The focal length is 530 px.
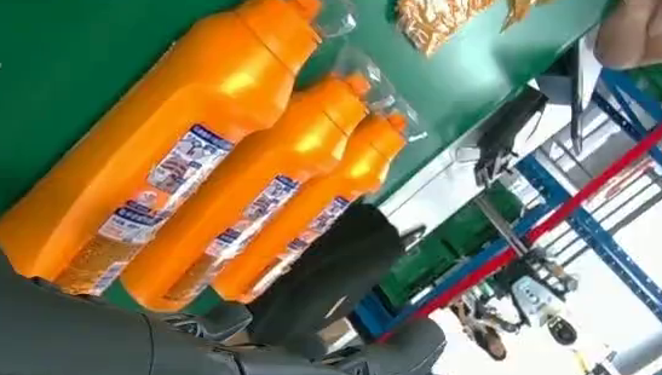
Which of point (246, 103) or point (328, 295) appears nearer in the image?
point (246, 103)

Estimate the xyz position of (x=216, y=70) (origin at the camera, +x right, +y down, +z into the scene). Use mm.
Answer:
(-67, -67, 306)

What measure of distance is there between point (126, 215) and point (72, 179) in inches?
1.55

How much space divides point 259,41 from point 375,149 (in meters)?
0.248

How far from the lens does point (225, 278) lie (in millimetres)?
565

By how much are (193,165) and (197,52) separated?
0.230 feet

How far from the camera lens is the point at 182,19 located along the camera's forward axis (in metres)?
0.327

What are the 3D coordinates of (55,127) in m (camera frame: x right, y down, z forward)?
(-0.176, -0.038, 0.330)

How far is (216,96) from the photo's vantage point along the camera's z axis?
308 millimetres

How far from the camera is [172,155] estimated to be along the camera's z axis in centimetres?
31.9

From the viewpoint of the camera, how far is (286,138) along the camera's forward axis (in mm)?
420

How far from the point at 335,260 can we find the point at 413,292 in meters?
2.208

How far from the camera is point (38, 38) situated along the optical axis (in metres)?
0.275

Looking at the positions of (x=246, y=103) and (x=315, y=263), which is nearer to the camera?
(x=246, y=103)

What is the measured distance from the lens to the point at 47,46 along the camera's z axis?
28.3 centimetres

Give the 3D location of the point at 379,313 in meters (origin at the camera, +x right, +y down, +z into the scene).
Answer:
(0.265, 0.700, 2.869)

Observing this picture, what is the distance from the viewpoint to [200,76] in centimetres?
30.5

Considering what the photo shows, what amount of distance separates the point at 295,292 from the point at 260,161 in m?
0.353

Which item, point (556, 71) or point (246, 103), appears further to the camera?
point (556, 71)

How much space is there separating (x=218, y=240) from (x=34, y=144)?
0.167 metres

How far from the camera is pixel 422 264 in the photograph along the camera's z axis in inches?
108.23
